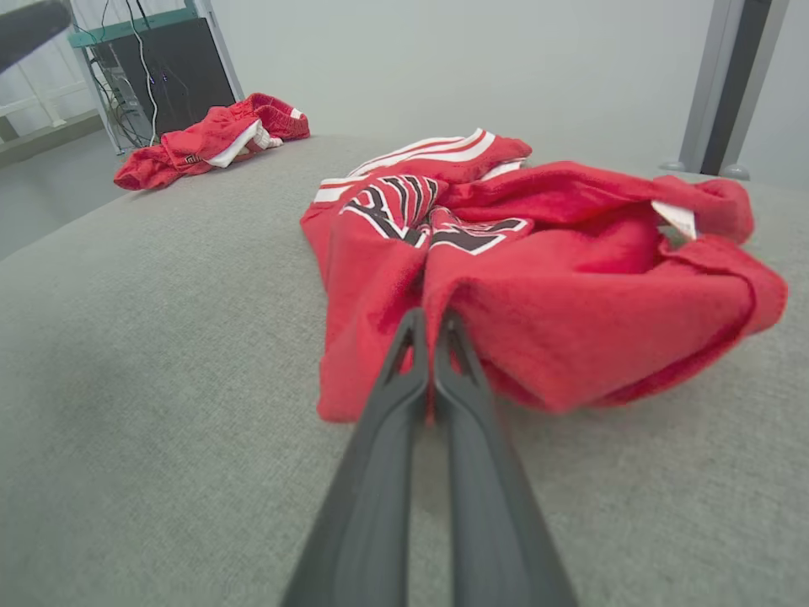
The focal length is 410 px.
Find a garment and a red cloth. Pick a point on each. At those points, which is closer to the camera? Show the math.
Garment: at (600, 310), depth: about 11.1 cm
Red cloth: at (158, 163), depth: about 48.7 cm
Compare the depths: 11.1 < 48.7
Closer: garment
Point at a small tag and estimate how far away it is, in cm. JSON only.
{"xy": [678, 216], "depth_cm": 19.2}
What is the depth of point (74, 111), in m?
2.19
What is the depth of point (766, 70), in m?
0.51
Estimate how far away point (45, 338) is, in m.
0.28
